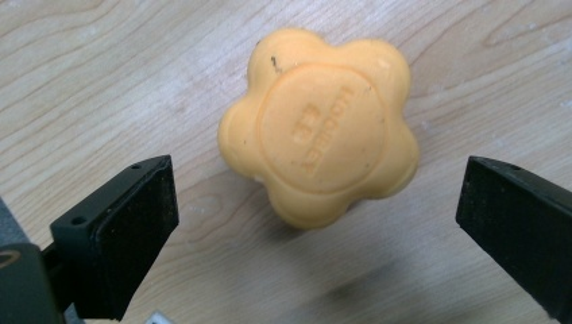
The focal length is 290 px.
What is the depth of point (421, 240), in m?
0.123
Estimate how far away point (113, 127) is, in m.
0.127
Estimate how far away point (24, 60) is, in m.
0.126
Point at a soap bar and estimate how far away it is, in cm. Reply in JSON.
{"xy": [316, 138], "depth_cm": 8.6}
